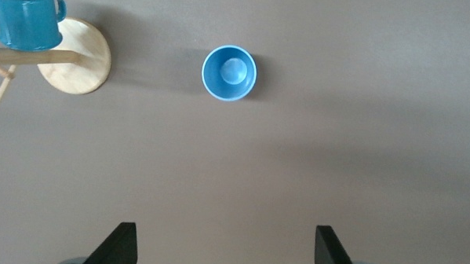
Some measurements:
- If this photo were turned upside down, which would then appear lower in it: the teal mug @ x=26, y=12 or the blue cup @ x=229, y=73?
- the teal mug
- Scanning the photo bottom row first and moving up, which gets encountered earlier, the teal mug @ x=26, y=12 or the blue cup @ x=229, y=73?
- the blue cup
- If a depth cutoff kept only the closer of the blue cup @ x=229, y=73 and the teal mug @ x=26, y=12, would the blue cup @ x=229, y=73 be kept?
- no
- A tight bounding box around the blue cup @ x=229, y=73 must grow to also include the teal mug @ x=26, y=12. Which side edge has to be pushed outward, the left or right one?
- left
- Sweeping the blue cup @ x=229, y=73 farther from the teal mug @ x=26, y=12: fingers go on which side of the blue cup @ x=229, y=73, right or left, in the camera view?
- left
